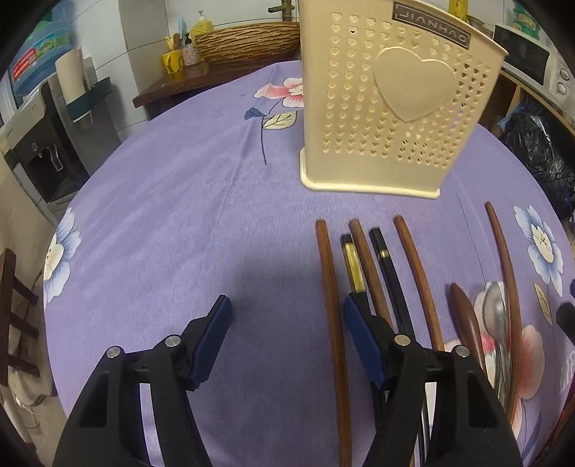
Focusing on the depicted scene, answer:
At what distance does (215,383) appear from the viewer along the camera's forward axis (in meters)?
0.096

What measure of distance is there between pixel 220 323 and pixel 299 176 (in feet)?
0.432

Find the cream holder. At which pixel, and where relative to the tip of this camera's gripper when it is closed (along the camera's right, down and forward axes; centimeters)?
[392, 104], offset (6.3, -11.7, -2.6)

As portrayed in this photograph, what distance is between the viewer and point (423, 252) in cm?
13.8

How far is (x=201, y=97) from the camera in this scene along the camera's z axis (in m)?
0.310

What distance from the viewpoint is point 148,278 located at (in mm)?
130

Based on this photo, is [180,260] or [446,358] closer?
[446,358]

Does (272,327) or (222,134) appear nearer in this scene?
(272,327)

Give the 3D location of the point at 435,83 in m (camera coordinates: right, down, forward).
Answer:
(0.088, -0.094, 0.084)

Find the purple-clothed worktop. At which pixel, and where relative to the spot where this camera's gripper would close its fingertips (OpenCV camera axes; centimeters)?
(187, 201), offset (-8.3, -6.7, 3.7)

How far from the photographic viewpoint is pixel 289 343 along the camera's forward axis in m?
0.110

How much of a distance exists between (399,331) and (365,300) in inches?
1.17

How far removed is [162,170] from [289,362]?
209mm

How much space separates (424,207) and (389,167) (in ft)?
0.162

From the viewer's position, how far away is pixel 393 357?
0.065 meters

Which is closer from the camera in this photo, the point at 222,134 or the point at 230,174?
the point at 230,174

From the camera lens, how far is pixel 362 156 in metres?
0.144

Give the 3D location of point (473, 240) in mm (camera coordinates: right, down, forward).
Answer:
(161, 0, 142)

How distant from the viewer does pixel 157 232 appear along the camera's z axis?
151 mm
